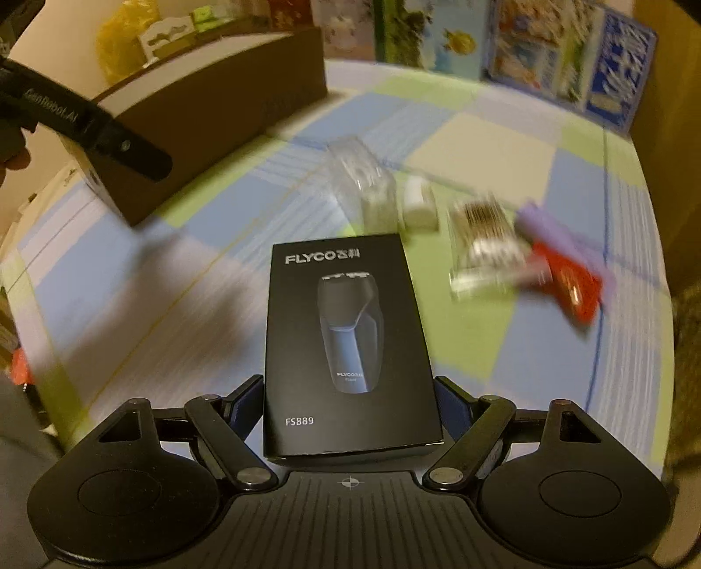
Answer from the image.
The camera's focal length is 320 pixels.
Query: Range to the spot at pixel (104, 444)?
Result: 5.6 cm
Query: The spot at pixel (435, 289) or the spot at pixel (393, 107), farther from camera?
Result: the spot at pixel (393, 107)
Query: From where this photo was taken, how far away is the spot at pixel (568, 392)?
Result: 17.5 cm
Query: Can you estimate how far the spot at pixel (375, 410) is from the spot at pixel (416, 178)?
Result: 21.0 cm
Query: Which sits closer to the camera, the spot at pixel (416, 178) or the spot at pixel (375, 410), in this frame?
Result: the spot at pixel (375, 410)
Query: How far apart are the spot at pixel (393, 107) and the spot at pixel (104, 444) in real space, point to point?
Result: 45.9 cm
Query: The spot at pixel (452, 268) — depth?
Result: 23.5 cm
